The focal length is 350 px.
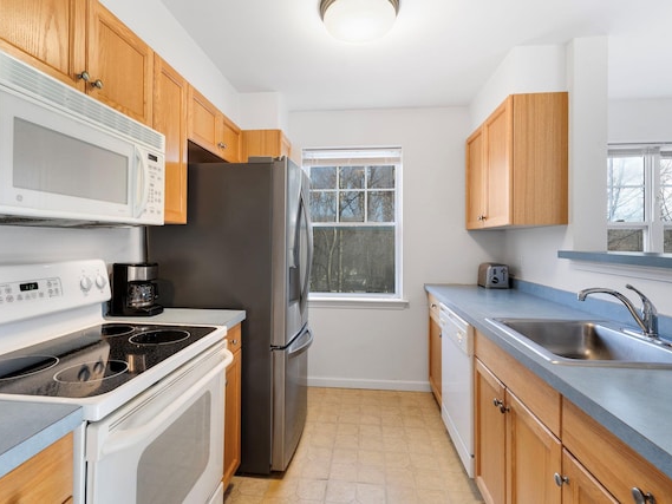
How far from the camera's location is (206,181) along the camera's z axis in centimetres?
187

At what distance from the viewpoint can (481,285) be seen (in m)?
2.91

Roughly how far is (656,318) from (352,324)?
2.10 meters

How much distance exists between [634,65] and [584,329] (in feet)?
6.52

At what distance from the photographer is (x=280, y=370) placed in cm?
184

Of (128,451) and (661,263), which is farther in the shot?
(661,263)

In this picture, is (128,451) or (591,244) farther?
(591,244)

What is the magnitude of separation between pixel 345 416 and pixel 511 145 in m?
2.12

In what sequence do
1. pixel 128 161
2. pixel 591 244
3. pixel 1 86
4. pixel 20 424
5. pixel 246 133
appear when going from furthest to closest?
pixel 246 133 → pixel 591 244 → pixel 128 161 → pixel 1 86 → pixel 20 424

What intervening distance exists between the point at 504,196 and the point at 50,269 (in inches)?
91.3

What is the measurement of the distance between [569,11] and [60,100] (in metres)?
2.30

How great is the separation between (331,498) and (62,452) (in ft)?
4.61

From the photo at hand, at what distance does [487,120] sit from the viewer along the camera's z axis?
2.52 metres

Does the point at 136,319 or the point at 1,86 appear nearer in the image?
the point at 1,86

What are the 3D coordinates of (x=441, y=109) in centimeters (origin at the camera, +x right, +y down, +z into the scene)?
(91, -124, 310)

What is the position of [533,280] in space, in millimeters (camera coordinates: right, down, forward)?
(1359, 196, 2483)

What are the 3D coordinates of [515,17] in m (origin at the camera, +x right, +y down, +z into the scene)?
(0.95, -1.24, 1.90)

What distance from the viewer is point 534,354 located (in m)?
1.12

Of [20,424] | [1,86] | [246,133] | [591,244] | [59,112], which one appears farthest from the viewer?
[246,133]

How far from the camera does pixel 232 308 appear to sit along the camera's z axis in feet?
6.07

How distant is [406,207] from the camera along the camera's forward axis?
3.11 metres

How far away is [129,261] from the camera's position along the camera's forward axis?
1.79m

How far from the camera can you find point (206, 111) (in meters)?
2.14
